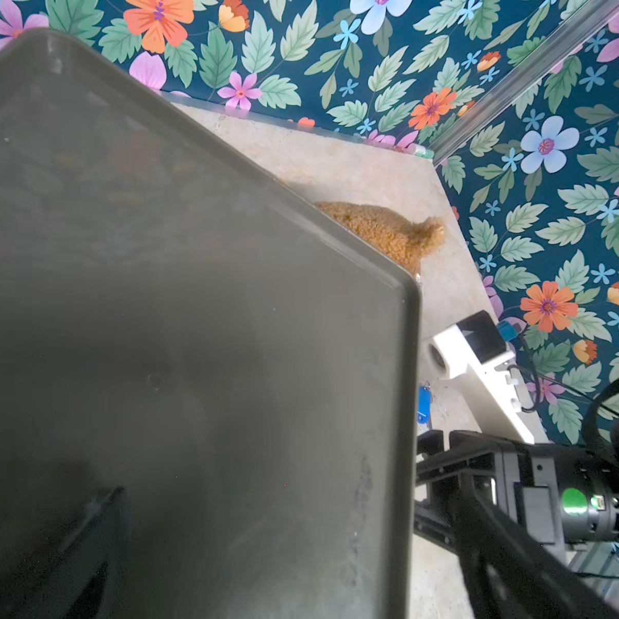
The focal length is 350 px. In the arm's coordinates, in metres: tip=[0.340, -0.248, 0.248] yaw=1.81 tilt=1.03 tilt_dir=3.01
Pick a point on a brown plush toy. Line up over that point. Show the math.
Brown plush toy: pixel (403, 239)
Going straight down, the gripper lands at: (255, 504)
Offset right in the image ~ 0.169 m
Offset up in the image ~ 0.205 m
Image right, in the arm's axes = (cos(yaw), sin(yaw)) = (cos(1.81), sin(1.81)) = (-0.237, 0.972)
Image up, in the arm's axes = (-sin(yaw), cos(yaw)) = (-0.972, -0.237)
Move = offset right * image right + offset up * image up = 0.169 * (-0.237, 0.972) + 0.205 * (-0.972, -0.237) = (-0.239, 0.116) m
Target = tip + move = (0.340, -0.248) + (-0.239, 0.116) = (0.101, -0.132) m
Length of the move = sqrt((-0.239)**2 + 0.116**2) = 0.266 m
Lined up before moving (within 0.02 m)? 0.266 >= 0.02, so no
